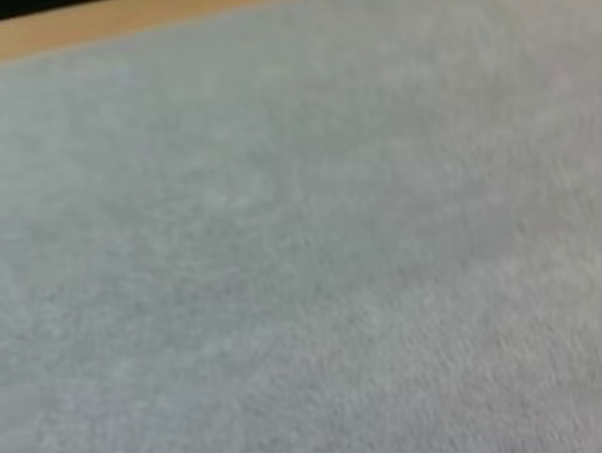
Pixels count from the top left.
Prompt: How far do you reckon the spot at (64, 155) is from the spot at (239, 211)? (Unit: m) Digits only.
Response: 0.105

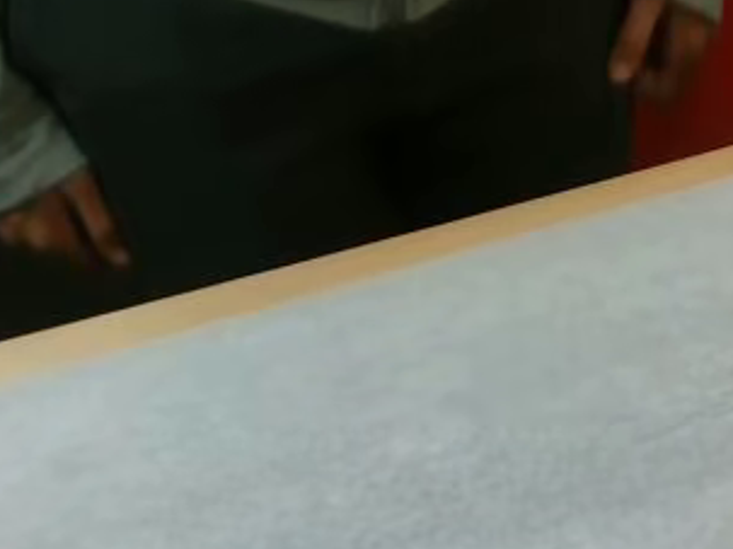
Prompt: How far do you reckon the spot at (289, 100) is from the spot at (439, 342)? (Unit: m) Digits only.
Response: 0.234

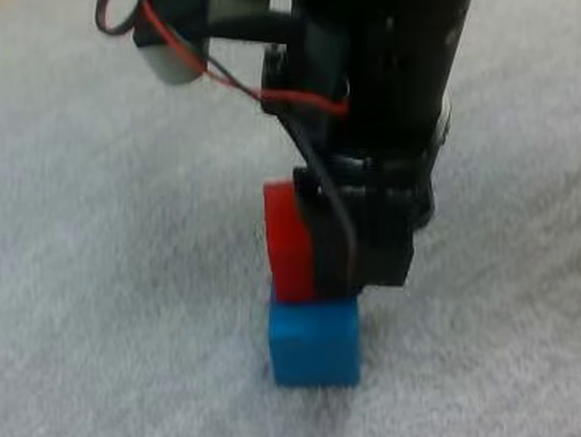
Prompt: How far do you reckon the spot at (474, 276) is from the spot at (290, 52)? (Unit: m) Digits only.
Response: 0.201

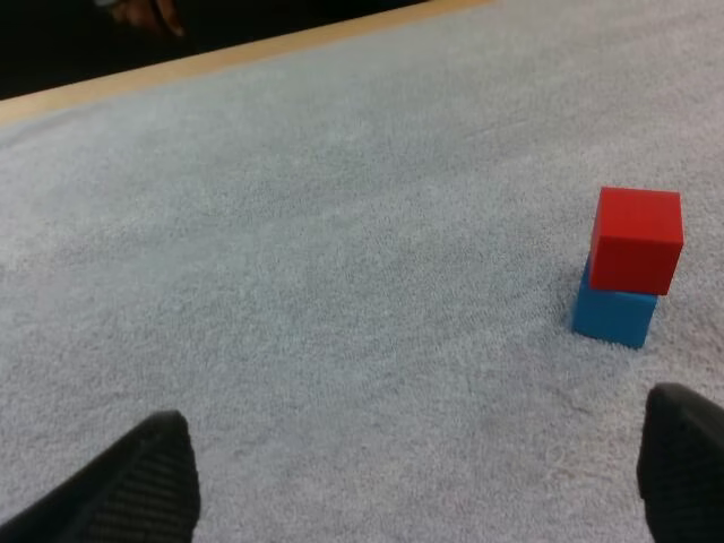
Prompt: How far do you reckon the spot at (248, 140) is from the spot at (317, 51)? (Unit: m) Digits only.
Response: 0.152

